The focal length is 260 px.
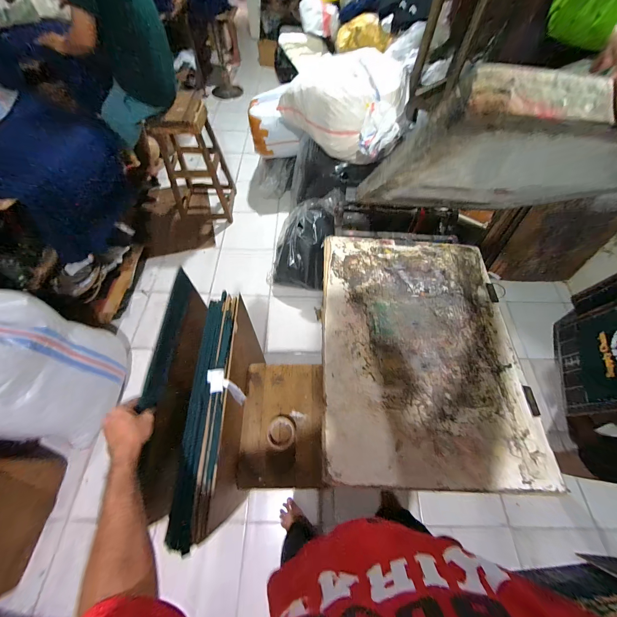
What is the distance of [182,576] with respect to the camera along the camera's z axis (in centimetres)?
110.4

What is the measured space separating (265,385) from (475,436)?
645mm

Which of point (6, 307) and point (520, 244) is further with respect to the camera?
point (520, 244)

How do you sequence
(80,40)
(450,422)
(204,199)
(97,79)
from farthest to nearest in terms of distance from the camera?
(204,199) → (97,79) → (80,40) → (450,422)

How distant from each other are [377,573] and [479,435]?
1.746 ft

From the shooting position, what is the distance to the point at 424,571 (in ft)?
0.953

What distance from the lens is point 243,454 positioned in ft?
2.720

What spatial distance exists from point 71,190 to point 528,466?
89.34 inches

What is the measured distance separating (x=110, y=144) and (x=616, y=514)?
3204 mm

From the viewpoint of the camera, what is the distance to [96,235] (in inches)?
61.78

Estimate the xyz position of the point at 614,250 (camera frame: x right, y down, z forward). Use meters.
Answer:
(1.809, -0.341, 1.539)

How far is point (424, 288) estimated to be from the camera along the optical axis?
90.8cm

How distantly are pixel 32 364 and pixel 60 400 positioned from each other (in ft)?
0.737

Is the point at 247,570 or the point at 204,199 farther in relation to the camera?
the point at 204,199

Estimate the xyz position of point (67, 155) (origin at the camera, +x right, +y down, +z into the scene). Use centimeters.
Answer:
(-128.8, -81.7, 139.0)

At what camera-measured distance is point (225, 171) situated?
2.030m

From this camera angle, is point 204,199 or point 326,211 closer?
point 326,211

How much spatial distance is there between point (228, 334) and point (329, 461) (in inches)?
16.82

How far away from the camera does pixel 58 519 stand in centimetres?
117.2

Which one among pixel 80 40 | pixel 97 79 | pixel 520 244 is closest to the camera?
pixel 80 40

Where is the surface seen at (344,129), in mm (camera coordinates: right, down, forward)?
(175, -869, 1267)

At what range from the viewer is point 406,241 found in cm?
103.3

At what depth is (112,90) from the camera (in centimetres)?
137.2
